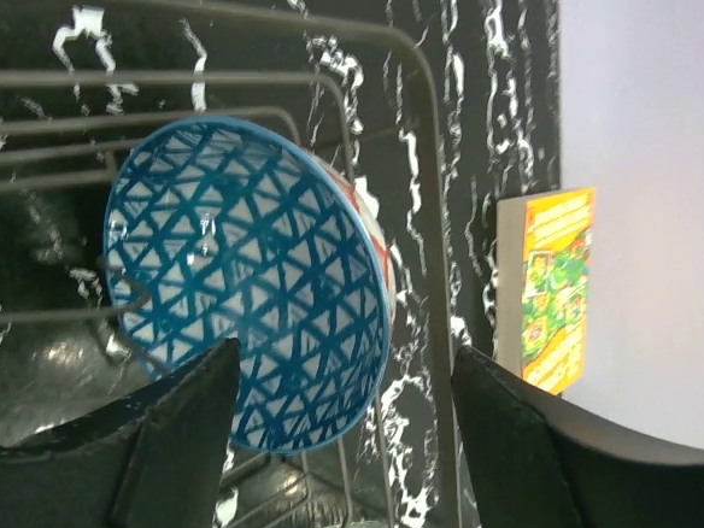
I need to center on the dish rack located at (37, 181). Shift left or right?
Left
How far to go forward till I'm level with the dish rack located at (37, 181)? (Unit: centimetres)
7.4 cm
